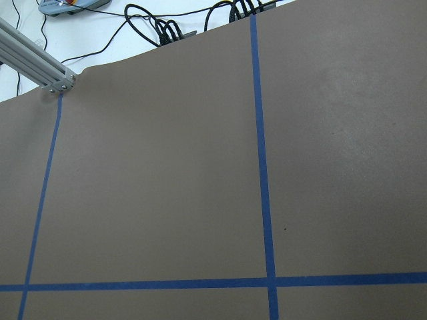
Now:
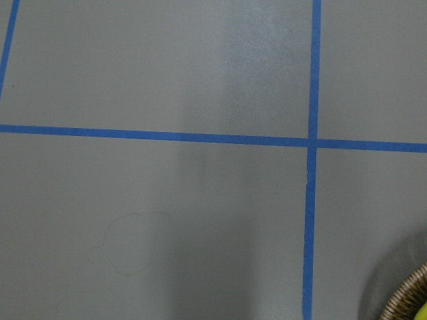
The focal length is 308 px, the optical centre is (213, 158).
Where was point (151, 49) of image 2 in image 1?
out of view
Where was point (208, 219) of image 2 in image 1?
out of view
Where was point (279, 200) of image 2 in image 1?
out of view
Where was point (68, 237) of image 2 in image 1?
out of view
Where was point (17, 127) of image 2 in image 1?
[304, 278]
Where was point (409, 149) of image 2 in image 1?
out of view
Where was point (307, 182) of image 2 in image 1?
out of view
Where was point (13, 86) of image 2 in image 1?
[283, 229]
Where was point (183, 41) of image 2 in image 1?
out of view
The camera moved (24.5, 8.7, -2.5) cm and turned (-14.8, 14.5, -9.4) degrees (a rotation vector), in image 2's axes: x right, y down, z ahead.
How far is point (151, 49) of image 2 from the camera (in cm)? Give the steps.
Match in image 1: out of view, so can't triangulate
Depth ≈ 38.8 cm
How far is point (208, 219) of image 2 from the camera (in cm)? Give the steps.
Match in image 1: out of view, so can't triangulate
Depth ≈ 34.8 cm
